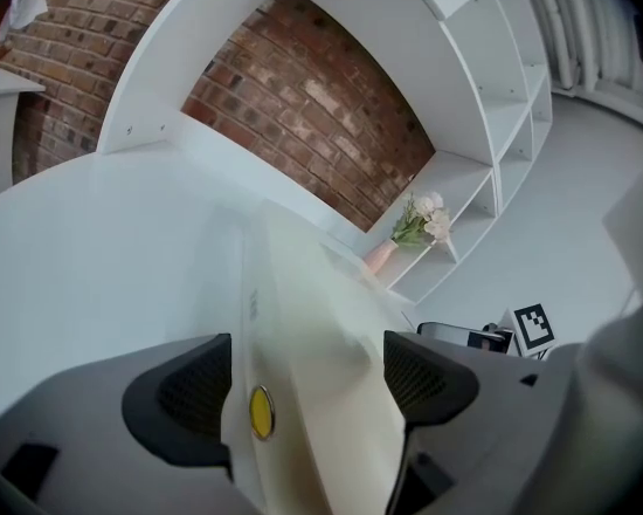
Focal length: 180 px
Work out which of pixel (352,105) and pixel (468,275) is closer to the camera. pixel (352,105)
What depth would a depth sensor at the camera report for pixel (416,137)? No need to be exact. around 558 millimetres
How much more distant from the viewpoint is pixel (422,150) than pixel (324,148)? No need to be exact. around 98 millimetres
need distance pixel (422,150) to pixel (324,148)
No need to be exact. around 426 millimetres
